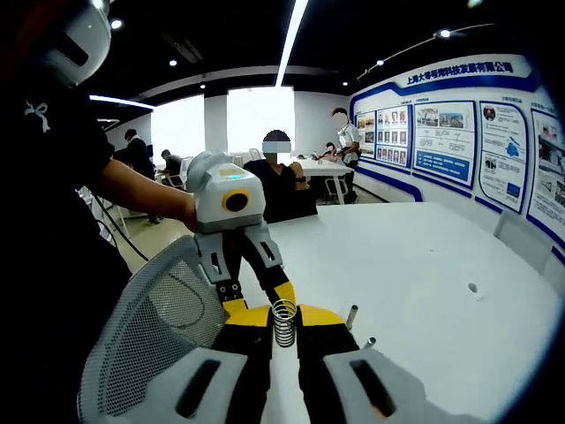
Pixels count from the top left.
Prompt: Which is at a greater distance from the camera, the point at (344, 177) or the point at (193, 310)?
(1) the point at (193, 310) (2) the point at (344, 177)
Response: 2

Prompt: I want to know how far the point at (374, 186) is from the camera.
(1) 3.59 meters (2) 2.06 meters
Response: 1

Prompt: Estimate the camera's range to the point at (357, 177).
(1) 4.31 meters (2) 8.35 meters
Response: 1

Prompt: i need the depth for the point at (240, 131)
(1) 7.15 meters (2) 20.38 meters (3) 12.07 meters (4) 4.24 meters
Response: 4

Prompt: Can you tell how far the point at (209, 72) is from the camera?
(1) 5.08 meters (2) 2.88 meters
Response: 2

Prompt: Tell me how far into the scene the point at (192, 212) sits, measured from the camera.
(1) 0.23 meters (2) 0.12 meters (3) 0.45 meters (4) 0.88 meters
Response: 1

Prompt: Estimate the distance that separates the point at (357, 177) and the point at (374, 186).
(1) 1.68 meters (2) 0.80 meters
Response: 2

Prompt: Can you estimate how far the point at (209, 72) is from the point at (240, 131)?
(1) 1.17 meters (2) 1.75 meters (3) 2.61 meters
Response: 2

